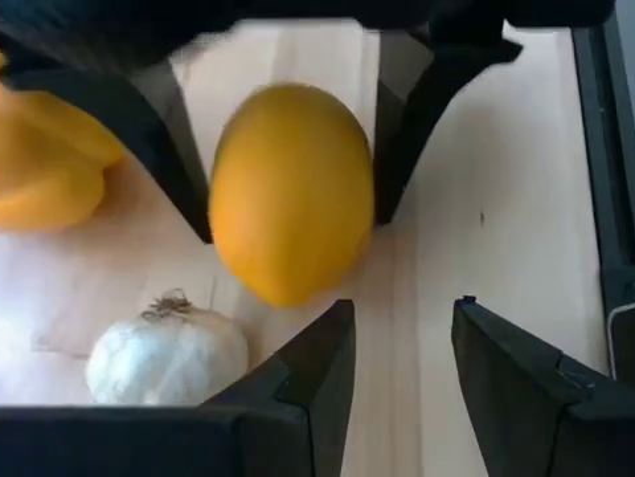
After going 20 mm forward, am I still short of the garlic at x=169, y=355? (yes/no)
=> no
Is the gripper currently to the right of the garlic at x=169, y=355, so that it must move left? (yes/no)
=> yes
